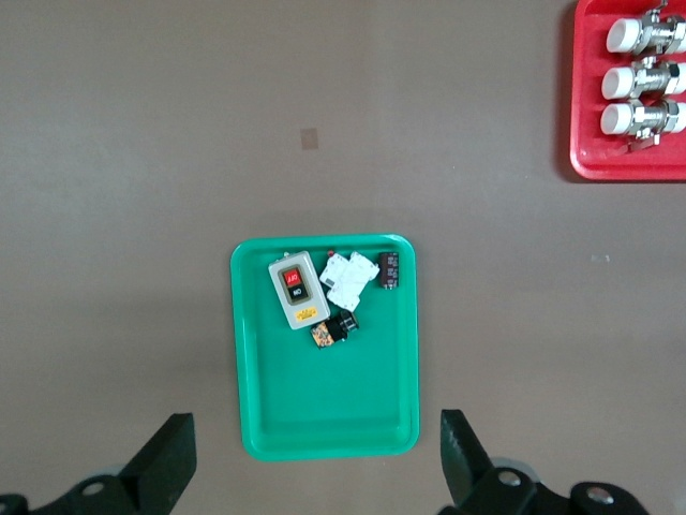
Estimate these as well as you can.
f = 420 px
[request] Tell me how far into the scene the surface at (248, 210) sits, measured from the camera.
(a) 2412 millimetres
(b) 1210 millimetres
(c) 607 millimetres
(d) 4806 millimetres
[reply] (c) 607 millimetres
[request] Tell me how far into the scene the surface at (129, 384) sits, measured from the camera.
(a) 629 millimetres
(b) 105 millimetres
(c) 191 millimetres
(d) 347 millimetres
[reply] (a) 629 millimetres
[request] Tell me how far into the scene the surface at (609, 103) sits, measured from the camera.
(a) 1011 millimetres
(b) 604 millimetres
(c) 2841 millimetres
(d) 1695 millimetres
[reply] (b) 604 millimetres
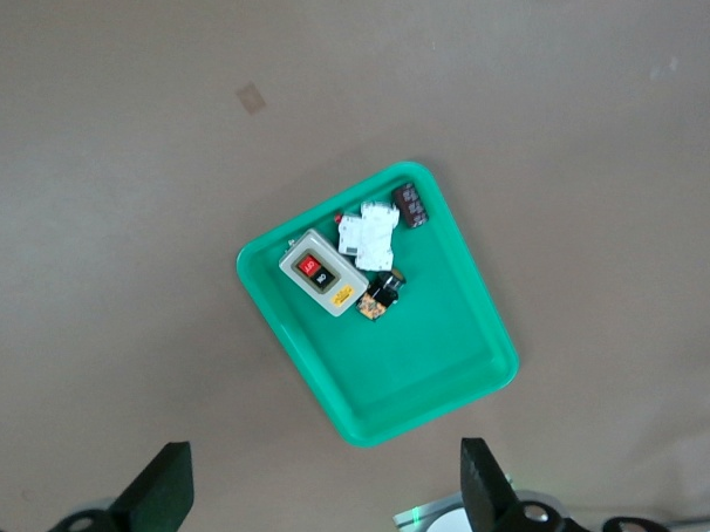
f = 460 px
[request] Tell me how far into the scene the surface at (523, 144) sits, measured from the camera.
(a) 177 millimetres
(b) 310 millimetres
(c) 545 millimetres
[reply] (c) 545 millimetres
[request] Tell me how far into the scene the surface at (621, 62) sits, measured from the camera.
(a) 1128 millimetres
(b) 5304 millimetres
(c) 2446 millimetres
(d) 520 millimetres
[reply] (d) 520 millimetres
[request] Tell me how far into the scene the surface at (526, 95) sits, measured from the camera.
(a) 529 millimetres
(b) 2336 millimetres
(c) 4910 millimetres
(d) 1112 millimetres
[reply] (a) 529 millimetres
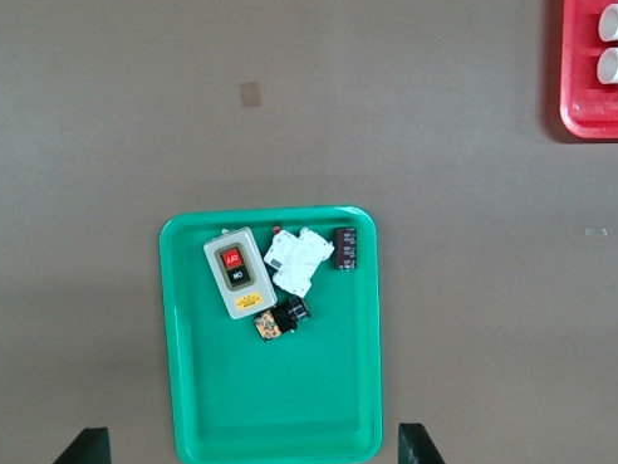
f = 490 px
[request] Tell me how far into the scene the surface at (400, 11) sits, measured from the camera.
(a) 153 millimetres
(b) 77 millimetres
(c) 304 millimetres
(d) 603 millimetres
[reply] (d) 603 millimetres
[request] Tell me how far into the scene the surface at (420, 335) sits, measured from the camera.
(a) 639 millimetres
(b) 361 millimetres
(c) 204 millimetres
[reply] (a) 639 millimetres
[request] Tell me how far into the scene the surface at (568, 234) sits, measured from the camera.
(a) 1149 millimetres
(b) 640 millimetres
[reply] (b) 640 millimetres
